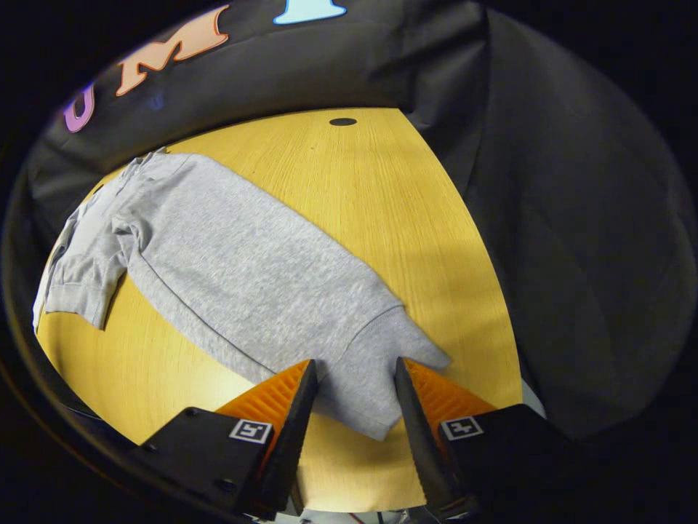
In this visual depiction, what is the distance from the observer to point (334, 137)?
353 mm

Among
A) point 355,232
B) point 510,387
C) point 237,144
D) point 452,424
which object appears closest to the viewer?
point 452,424

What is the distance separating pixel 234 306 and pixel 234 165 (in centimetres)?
27.5

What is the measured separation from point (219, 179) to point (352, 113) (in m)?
0.35

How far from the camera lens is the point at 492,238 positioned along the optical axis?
60.2cm

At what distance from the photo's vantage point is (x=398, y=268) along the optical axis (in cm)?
19.4

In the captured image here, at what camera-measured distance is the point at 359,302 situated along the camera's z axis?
6.62 inches

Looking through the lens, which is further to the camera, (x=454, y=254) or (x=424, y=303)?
(x=454, y=254)

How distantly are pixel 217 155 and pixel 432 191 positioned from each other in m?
0.38

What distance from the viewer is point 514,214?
486 mm

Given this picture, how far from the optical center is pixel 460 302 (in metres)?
0.17

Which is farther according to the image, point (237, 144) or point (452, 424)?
point (237, 144)

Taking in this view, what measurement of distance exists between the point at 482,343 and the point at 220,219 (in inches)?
11.58

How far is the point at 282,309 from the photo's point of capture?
16.9cm

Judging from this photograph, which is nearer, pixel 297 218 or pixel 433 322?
pixel 433 322

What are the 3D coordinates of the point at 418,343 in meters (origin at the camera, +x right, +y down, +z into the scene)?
(0.048, 0.064, 0.148)

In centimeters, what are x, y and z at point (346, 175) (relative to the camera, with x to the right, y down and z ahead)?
(-0.4, -12.4, 27.8)

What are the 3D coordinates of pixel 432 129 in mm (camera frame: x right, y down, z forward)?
(222, -408, 508)

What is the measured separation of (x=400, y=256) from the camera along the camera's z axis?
0.662 feet

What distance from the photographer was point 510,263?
537 millimetres

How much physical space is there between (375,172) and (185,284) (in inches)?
10.32

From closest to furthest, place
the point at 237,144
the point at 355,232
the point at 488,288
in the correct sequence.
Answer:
the point at 488,288 < the point at 355,232 < the point at 237,144

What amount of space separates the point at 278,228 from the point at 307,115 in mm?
415
